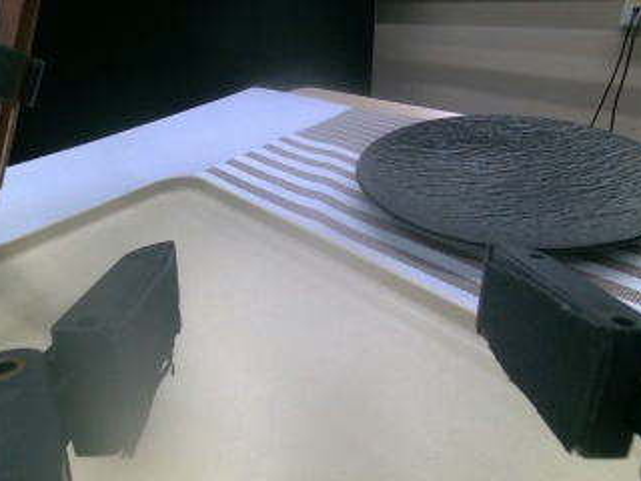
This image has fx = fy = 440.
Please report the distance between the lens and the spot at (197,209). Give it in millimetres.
Approx. 336 millimeters
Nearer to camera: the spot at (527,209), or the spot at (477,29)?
The spot at (527,209)
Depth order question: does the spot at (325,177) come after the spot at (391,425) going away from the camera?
Yes
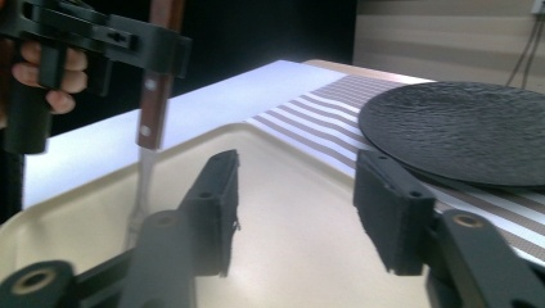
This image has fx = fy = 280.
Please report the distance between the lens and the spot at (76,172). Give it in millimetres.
Approx. 334 millimeters
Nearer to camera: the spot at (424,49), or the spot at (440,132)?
The spot at (440,132)
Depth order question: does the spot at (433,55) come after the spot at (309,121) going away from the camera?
Yes
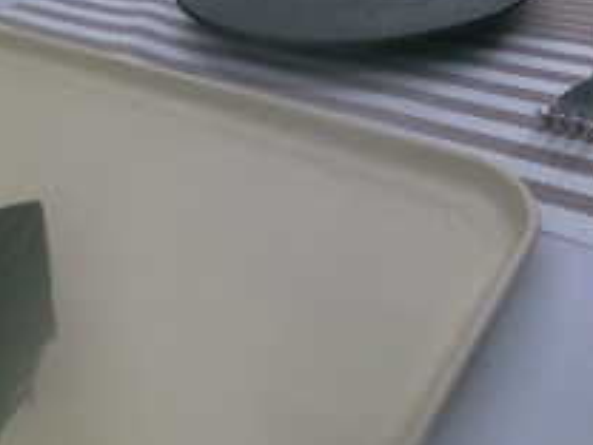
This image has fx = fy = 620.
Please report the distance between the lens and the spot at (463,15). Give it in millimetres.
Approx. 301 millimeters
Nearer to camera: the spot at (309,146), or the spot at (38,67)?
The spot at (309,146)
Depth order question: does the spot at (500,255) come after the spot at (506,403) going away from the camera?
Yes
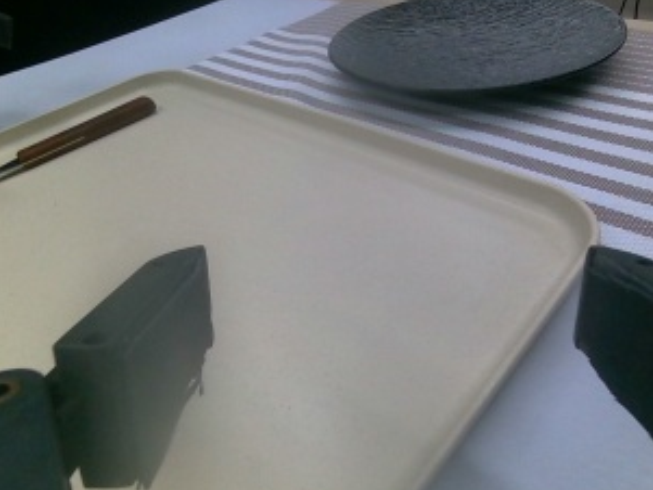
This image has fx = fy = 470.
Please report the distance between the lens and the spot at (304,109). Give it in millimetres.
Approx. 301 millimeters
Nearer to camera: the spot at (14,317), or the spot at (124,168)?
The spot at (14,317)
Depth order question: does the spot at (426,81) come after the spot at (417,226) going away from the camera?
Yes
